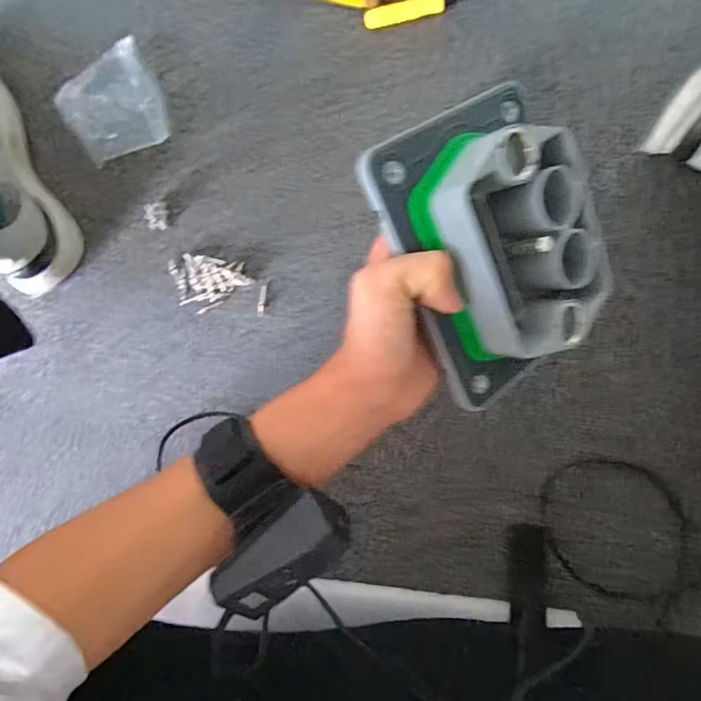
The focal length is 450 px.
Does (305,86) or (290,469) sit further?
(305,86)

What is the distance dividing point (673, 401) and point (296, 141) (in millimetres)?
432

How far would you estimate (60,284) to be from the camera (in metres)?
0.475

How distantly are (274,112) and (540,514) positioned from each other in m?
0.470

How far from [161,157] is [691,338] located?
1.761 ft

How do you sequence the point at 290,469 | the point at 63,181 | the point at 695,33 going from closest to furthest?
the point at 290,469 → the point at 695,33 → the point at 63,181

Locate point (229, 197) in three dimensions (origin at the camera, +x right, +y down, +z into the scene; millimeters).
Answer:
(-123, -156, 457)

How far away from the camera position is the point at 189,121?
0.455m

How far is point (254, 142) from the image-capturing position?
454 millimetres

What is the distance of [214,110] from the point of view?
45.5cm

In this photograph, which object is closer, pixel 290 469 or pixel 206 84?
pixel 290 469

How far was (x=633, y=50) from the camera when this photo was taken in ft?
1.311

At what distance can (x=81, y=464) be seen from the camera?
1.595 feet

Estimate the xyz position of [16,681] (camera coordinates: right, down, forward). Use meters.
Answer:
(-0.147, 0.145, 0.196)

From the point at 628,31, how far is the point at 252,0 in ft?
1.162

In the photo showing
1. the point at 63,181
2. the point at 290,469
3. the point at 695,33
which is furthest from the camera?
the point at 63,181

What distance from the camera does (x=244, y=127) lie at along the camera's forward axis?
1.489 ft

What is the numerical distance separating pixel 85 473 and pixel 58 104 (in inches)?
14.83

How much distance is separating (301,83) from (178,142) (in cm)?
13.9

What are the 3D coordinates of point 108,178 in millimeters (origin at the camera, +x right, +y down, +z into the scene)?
(-258, -184, 477)

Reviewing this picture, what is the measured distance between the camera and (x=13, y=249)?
42.1 centimetres

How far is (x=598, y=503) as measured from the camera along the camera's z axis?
1.370ft

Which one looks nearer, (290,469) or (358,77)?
(290,469)
